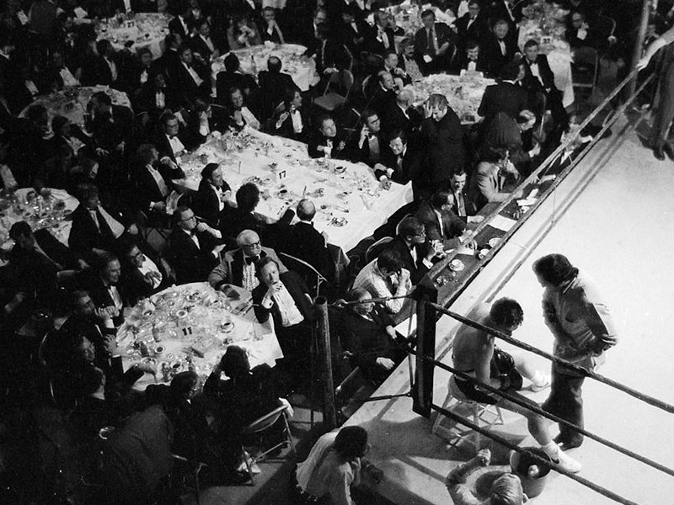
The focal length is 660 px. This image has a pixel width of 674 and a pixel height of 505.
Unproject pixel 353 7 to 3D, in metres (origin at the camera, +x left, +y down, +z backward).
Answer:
(-0.25, -3.67, -9.83)

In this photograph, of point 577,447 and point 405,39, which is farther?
point 405,39

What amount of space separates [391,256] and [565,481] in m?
2.00

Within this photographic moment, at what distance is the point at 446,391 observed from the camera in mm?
4295

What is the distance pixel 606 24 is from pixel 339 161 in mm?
4677

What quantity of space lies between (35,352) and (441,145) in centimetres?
423

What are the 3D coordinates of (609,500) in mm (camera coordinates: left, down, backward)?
(-1515, 1379, -3636)

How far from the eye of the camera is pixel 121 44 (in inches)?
359

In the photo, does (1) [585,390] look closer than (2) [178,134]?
Yes

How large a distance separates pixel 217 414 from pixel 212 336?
60 cm

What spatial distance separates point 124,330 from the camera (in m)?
5.01

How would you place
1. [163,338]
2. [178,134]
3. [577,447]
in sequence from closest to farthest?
[577,447] < [163,338] < [178,134]

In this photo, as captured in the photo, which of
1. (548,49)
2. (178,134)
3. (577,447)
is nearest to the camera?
(577,447)

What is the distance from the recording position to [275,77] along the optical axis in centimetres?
816

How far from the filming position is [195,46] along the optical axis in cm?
911

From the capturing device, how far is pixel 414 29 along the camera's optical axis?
969 cm

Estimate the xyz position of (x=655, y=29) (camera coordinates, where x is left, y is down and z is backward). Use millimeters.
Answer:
(-4233, -2970, -8616)

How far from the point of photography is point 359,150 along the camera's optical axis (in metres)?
7.08

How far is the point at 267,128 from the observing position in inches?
307

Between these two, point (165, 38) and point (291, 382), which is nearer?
point (291, 382)

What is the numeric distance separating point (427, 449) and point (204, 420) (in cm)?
155

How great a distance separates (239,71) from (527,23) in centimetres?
414

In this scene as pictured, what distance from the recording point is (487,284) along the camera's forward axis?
16.6ft
